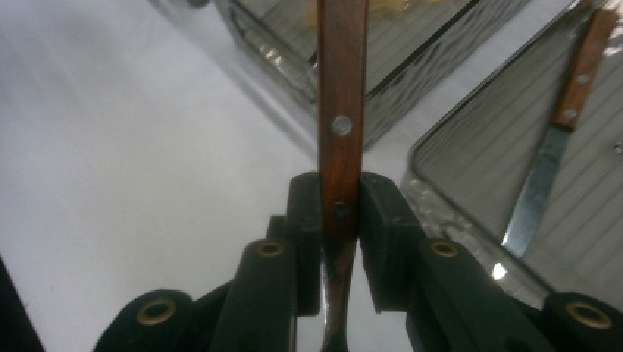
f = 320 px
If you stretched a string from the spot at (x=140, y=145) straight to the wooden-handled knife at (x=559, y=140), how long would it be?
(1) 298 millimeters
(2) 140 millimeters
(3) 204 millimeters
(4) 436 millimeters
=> (1) 298 millimeters
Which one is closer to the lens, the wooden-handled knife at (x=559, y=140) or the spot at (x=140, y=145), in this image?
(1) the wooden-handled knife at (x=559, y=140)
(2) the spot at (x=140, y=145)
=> (1) the wooden-handled knife at (x=559, y=140)
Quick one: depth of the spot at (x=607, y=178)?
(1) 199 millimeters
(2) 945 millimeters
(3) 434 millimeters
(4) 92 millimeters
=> (1) 199 millimeters
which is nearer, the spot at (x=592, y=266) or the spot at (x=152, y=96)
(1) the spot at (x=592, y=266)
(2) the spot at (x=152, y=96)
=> (1) the spot at (x=592, y=266)
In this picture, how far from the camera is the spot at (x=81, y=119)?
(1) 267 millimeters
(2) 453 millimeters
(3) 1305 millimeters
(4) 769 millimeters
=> (1) 267 millimeters
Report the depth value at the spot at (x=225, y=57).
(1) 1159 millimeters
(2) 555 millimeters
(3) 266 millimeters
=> (3) 266 millimeters
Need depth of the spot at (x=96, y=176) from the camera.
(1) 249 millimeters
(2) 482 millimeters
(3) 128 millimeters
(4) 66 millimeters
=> (1) 249 millimeters
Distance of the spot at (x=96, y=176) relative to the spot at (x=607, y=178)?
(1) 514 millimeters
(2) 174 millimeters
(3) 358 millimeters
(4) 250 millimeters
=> (3) 358 millimeters
